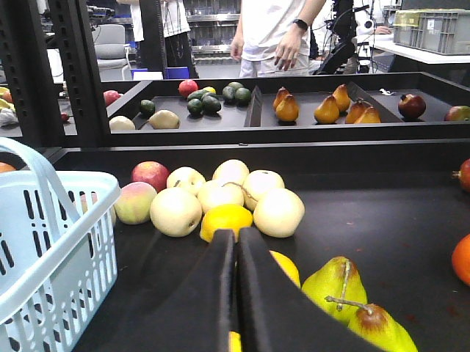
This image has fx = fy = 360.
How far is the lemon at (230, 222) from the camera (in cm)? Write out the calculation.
Real size ≈ 8.3 cm
Opposite edges: (202, 224), (253, 221)
Size in the image = √((253 - 202)² + (224 - 221)²) = 51 px
Depth = focal length · real size / size in the image = 360 · 8.3 / 51 = 58.6 cm
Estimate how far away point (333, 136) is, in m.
0.91
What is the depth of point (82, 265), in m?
0.41
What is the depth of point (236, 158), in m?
0.82
